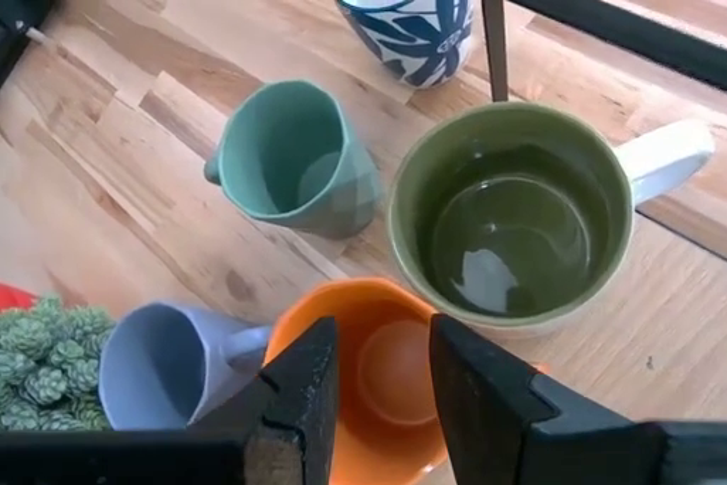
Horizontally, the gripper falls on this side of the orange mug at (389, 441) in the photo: left
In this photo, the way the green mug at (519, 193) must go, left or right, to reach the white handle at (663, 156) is right.
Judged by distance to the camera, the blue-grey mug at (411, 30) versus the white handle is farther.
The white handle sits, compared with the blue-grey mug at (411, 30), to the right in the photo.
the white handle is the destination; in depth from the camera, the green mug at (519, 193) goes closer
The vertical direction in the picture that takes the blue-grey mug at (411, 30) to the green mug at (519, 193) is down.
